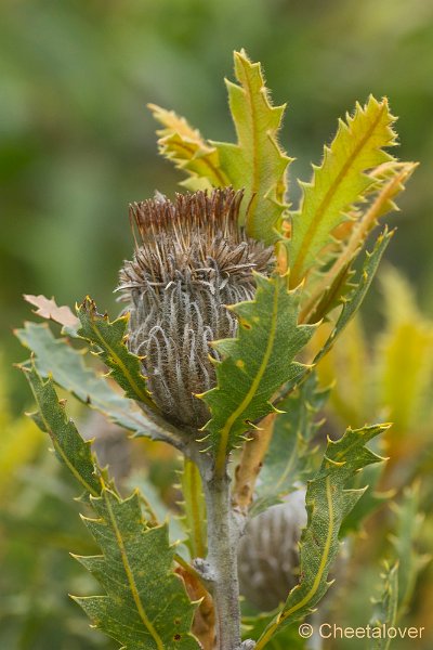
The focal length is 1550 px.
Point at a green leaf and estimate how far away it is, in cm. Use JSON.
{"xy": [326, 522], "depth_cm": 41.4}
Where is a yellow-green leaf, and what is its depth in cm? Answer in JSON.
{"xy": [256, 363], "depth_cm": 40.8}
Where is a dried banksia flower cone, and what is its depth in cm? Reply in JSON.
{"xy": [186, 293], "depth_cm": 42.4}
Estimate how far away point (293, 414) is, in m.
0.498
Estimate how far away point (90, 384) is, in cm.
48.2
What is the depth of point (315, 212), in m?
0.439
